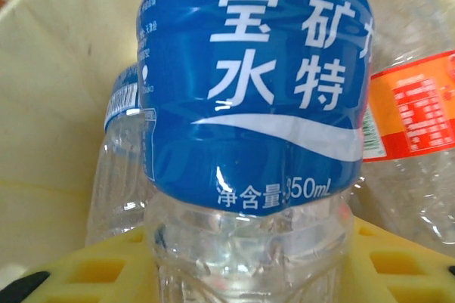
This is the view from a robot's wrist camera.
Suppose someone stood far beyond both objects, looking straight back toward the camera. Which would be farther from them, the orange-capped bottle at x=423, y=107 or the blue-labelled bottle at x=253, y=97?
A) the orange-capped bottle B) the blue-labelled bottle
B)
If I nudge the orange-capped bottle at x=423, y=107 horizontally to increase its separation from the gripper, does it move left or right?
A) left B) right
B)
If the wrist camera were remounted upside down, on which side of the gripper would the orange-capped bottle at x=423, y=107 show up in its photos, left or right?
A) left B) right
A)
